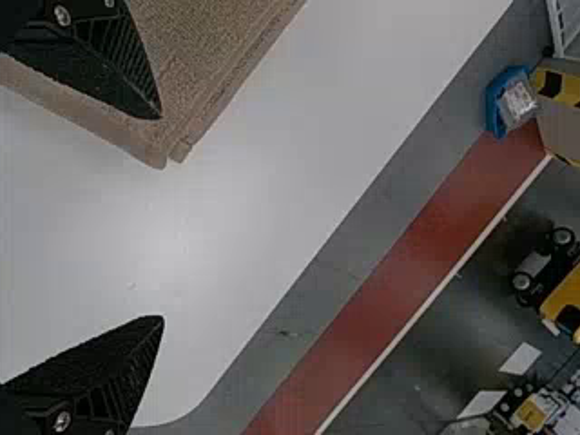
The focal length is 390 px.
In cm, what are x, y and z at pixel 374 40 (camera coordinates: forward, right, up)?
(31.2, 6.8, 14.3)

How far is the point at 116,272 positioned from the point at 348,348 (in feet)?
7.574

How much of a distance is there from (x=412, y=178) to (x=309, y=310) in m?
0.816

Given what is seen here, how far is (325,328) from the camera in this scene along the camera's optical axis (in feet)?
6.979

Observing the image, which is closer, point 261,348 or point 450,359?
point 261,348

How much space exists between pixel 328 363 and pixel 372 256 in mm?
802

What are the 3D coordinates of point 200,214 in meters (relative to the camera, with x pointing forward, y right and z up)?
(0.315, -0.070, 0.002)

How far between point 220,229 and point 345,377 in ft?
8.389

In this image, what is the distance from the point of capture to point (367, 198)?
5.661ft

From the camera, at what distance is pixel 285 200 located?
1.160 ft

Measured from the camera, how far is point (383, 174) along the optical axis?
1.694 meters

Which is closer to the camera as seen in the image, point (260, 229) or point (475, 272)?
point (260, 229)

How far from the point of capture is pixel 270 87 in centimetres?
28.8

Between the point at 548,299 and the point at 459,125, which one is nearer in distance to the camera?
the point at 459,125

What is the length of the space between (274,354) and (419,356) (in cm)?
175.5

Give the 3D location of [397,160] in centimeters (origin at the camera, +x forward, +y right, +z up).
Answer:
(170.1, 47.5, 25.2)

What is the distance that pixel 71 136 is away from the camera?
23.9cm

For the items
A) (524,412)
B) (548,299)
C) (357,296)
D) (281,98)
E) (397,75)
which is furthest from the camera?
(524,412)

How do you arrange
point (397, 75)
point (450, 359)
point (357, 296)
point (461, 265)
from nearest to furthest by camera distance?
1. point (397, 75)
2. point (357, 296)
3. point (461, 265)
4. point (450, 359)

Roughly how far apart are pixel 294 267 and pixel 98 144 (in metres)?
0.223

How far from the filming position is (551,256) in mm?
3563

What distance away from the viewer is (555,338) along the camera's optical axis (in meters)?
6.547

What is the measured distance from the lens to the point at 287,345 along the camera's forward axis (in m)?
2.012
